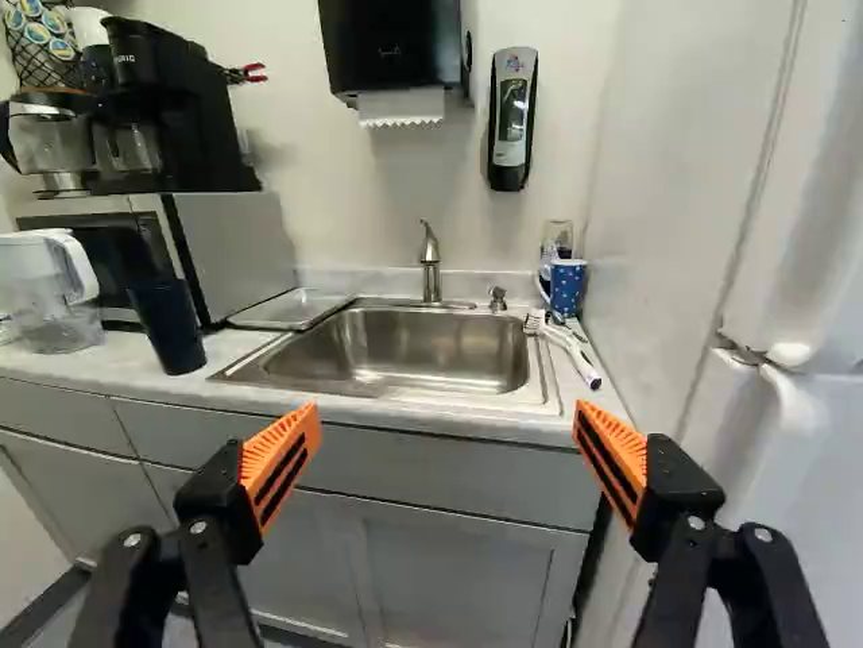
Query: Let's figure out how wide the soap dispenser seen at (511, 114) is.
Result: 10.5 centimetres.
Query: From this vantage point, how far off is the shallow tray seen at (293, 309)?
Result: 96.8 centimetres.
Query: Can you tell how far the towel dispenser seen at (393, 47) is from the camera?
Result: 64.1 centimetres.
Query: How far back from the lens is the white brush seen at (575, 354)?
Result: 60.6 centimetres.
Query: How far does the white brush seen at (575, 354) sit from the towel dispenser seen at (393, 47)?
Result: 70.9 centimetres.
